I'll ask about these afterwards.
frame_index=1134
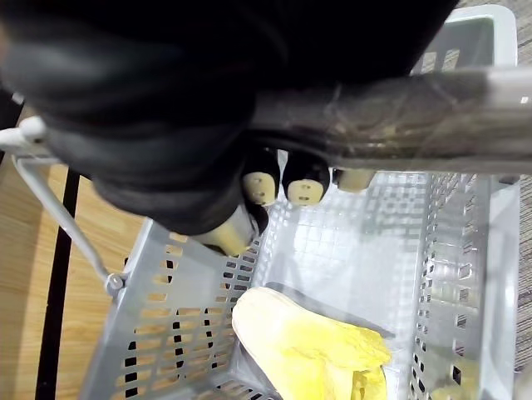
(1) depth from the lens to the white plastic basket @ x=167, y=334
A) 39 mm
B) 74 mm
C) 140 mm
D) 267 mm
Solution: D
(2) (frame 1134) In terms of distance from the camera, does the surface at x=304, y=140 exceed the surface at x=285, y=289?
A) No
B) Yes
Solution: A
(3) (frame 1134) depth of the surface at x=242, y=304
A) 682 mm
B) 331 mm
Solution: B
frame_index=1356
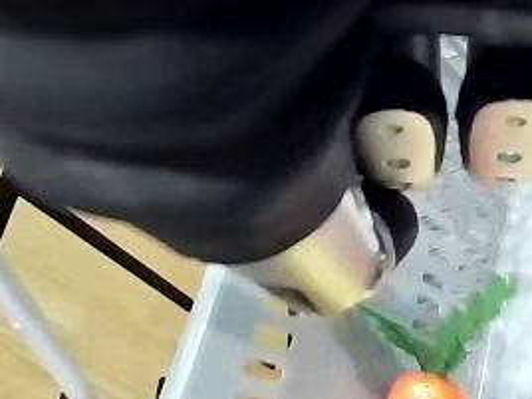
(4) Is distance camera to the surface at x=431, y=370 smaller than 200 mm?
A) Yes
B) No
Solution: B
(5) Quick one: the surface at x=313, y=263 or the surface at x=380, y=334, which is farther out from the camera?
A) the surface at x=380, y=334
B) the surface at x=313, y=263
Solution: A
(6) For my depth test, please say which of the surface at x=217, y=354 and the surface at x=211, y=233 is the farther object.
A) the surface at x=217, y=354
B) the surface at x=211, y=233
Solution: A
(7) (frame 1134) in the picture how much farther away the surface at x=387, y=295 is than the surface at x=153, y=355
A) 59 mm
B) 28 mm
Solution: A
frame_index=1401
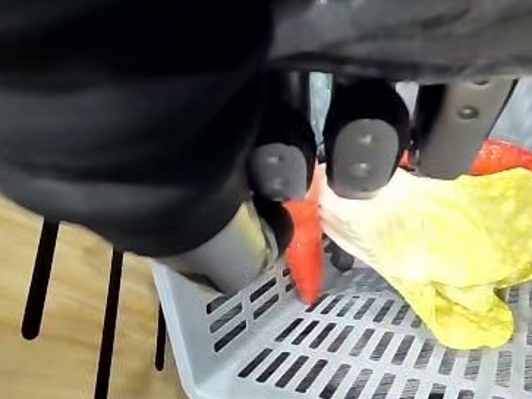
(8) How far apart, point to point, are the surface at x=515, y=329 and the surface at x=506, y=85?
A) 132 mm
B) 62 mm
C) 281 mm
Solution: C
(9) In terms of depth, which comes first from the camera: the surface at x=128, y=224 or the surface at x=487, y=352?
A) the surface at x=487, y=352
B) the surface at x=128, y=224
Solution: B
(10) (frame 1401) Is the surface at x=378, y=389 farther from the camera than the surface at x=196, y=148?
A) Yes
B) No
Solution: A
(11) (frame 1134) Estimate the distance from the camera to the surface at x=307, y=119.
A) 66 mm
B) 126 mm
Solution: A
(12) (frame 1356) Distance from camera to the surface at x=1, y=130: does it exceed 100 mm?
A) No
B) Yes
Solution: A
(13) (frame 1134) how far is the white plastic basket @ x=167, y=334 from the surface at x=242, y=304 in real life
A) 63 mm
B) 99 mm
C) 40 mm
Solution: B
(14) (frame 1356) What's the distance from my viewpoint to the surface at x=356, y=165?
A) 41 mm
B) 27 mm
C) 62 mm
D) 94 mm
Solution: D
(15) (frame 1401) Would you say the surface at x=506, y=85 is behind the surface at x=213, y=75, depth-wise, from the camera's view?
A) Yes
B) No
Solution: A
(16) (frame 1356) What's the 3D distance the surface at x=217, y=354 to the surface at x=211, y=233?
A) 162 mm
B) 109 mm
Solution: A
